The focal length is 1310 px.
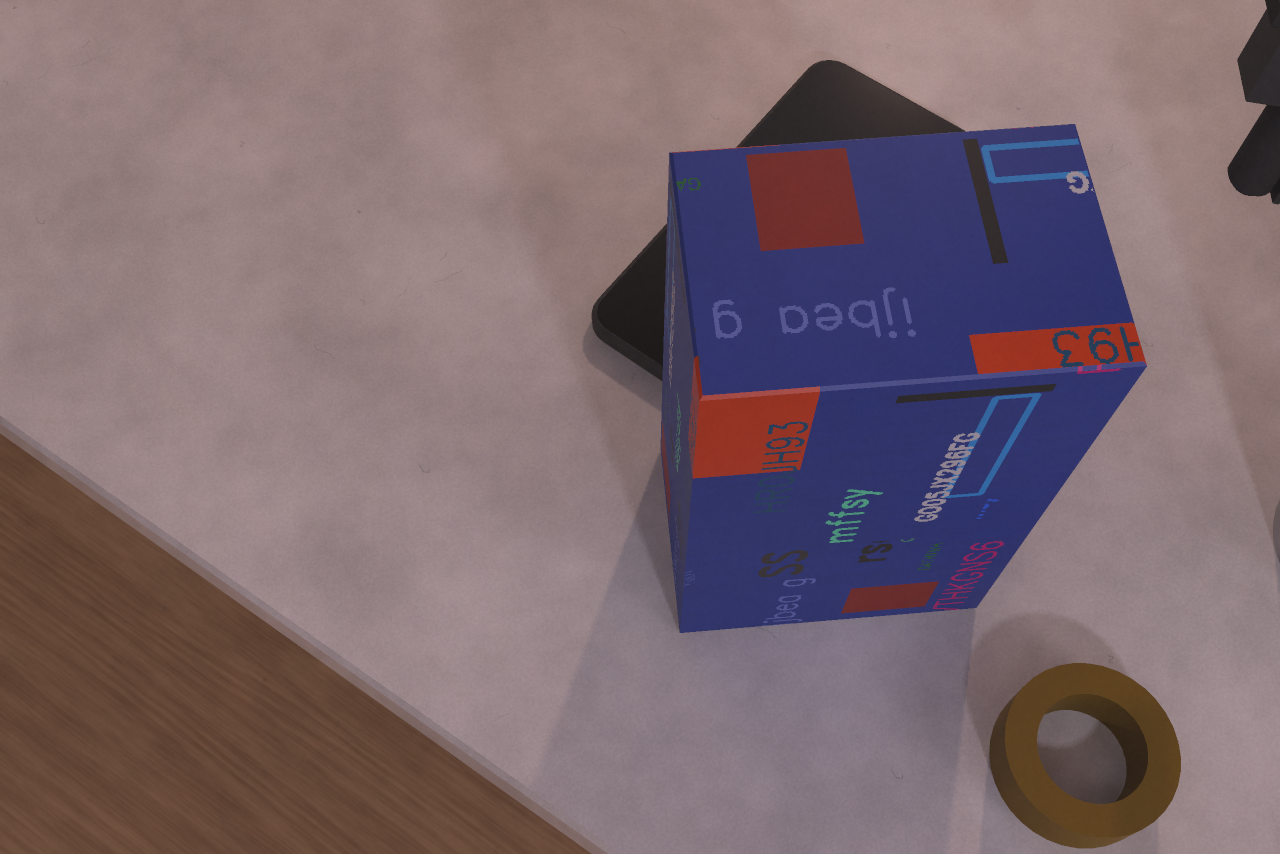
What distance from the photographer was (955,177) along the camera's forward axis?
0.980 feet

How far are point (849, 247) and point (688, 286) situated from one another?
0.037 m

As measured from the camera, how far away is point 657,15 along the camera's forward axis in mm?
533

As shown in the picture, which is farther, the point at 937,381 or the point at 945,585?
the point at 945,585

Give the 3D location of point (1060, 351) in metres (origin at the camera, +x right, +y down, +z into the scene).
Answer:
(0.089, -0.016, 0.278)

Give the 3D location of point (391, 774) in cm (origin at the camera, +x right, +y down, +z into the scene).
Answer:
(-20.8, 29.1, 109.8)

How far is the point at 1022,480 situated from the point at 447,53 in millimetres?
308

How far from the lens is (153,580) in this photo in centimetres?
117.5

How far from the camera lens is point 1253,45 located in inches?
13.17

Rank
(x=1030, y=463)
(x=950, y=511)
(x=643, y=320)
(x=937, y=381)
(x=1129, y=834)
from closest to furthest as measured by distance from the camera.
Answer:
1. (x=937, y=381)
2. (x=1030, y=463)
3. (x=950, y=511)
4. (x=1129, y=834)
5. (x=643, y=320)

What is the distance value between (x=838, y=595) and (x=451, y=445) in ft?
0.463

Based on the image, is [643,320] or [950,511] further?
[643,320]

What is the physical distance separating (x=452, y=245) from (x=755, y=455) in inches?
8.60

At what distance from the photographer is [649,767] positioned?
0.398m

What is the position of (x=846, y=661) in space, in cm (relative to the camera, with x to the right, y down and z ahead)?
(6.5, 7.4, 41.3)

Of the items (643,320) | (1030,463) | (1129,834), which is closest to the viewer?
(1030,463)

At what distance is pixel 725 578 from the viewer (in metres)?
0.374

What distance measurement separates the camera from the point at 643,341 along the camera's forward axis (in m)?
0.455

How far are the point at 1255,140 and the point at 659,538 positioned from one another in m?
0.211

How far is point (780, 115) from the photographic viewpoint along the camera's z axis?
1.638 feet

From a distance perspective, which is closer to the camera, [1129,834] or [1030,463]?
[1030,463]

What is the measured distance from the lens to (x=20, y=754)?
110.6 centimetres

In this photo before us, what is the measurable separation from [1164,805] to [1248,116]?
0.279 metres
